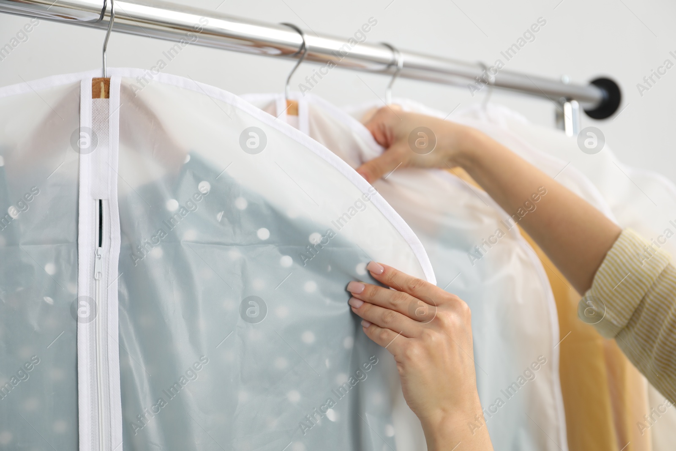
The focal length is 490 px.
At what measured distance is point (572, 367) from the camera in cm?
76

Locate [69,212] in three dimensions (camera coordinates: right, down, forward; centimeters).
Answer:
(-25, -1, 47)

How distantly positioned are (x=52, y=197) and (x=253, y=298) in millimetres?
214

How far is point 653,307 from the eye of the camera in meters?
0.64

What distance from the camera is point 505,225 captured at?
737 millimetres

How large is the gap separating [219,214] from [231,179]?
0.13 ft

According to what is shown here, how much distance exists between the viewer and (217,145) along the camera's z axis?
502mm

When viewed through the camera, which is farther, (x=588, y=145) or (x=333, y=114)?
(x=588, y=145)

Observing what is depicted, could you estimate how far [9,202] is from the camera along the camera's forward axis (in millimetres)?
457

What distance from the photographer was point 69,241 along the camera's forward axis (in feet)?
1.53

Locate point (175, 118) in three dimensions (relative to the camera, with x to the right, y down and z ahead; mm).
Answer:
(-161, -106, 490)

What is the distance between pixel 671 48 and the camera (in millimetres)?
1433

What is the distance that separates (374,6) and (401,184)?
0.52 meters

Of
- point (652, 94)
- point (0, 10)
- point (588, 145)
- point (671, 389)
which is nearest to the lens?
point (0, 10)

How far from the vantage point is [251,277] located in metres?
0.52

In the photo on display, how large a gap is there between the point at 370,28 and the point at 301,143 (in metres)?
0.61

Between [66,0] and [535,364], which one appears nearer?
[66,0]

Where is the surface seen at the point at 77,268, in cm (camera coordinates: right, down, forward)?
(-24, 4, 46)

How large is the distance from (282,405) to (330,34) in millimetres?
749

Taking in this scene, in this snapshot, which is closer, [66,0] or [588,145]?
[66,0]

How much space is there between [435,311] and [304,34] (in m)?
0.37

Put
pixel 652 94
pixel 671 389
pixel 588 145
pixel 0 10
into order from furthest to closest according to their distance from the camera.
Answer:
pixel 652 94, pixel 588 145, pixel 671 389, pixel 0 10

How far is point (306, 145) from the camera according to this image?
531 millimetres
